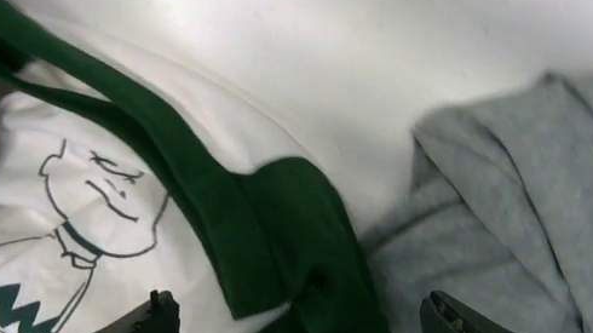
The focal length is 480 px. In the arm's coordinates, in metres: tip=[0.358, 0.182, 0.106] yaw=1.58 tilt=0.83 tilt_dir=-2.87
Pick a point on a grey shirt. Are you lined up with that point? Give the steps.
Grey shirt: at (542, 214)
Where the gripper would land if it went straight down: (342, 270)
Gap right in the image ≈ 0.084 m
Gap up in the image ≈ 0.025 m
Image right, in the arm's axes = (cos(yaw), sin(yaw)) = (cos(1.58), sin(1.58)) = (-0.009, 1.000)
Image up, in the arm's axes = (-sin(yaw), cos(yaw)) = (-1.000, -0.009)
Move = gap right × image right + gap up × image up = 0.084 × (-0.009, 1.000) + 0.025 × (-1.000, -0.009) = (-0.026, 0.084) m
Target = tip + move = (0.358, 0.182) + (-0.026, 0.084) = (0.332, 0.266) m
Distance to move = √((-0.026)² + 0.084²) = 0.088 m
Lined up (within 0.02 m)? 0.088 ≥ 0.02, so no
